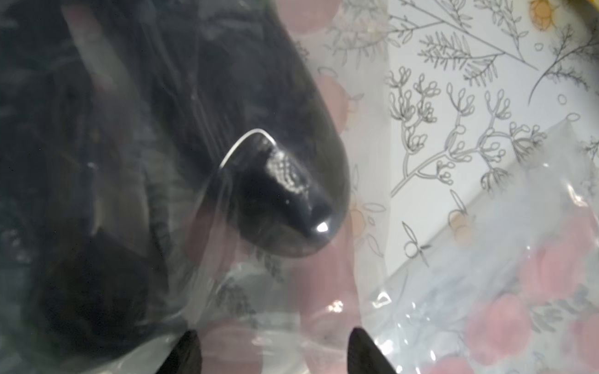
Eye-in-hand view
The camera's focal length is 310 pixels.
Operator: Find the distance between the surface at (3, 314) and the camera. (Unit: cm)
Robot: 8.6
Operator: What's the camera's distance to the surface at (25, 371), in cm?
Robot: 8.7
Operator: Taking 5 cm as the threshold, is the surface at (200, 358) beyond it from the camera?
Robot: Yes.
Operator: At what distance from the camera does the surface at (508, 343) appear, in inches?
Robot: 6.1
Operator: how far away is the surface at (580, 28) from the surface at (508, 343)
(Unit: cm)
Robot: 17.6
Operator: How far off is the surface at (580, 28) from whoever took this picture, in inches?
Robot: 7.7
